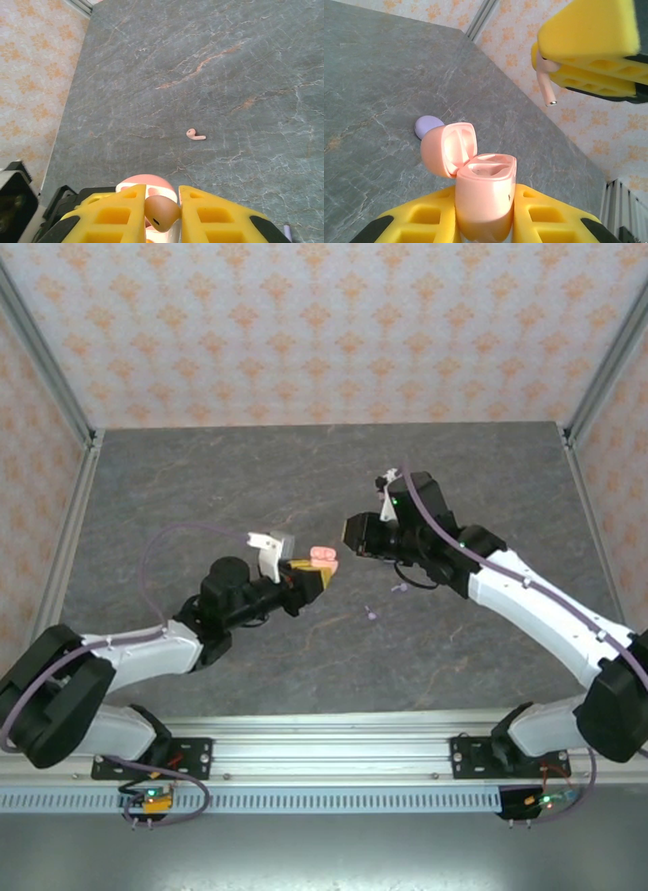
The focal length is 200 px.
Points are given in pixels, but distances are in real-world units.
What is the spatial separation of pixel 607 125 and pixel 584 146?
0.10m

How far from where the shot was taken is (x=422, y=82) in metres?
0.40

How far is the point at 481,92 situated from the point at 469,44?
0.926 ft

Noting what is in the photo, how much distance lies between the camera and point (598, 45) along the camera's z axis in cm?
7.9

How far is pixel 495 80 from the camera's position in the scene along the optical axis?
60.9cm

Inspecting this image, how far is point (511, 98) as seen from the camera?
583 mm

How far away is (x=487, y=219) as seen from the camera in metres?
0.07

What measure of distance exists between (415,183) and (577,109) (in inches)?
22.36

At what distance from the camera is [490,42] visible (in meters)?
0.77

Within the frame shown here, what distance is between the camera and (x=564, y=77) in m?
0.12

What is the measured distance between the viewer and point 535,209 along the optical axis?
7.0 cm

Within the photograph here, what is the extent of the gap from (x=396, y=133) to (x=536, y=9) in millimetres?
612

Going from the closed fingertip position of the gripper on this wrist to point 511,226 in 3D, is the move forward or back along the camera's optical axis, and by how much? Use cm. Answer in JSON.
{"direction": "back", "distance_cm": 2.1}

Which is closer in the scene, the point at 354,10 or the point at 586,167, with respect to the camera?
the point at 354,10

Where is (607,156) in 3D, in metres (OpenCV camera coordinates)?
(0.391, 0.110, 0.624)

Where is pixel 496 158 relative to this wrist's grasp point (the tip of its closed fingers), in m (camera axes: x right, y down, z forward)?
(0.005, -0.017, 0.001)

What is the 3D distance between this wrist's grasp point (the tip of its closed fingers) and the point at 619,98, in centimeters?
10.4

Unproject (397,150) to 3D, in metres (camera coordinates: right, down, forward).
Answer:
(-0.115, 0.038, 0.266)

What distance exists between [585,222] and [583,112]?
648mm

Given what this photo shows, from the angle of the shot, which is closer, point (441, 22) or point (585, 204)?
point (585, 204)

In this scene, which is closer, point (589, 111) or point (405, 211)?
point (405, 211)

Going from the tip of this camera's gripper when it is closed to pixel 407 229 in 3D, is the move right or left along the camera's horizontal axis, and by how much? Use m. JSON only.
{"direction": "left", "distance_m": 0.024}

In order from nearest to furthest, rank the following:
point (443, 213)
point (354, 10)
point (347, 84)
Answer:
point (443, 213) < point (347, 84) < point (354, 10)

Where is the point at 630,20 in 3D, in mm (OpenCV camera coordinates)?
(54, -37, 73)

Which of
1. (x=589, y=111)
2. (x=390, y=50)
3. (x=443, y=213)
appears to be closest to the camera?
(x=443, y=213)

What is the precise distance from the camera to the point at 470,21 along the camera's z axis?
761mm

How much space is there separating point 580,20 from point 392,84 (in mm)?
332
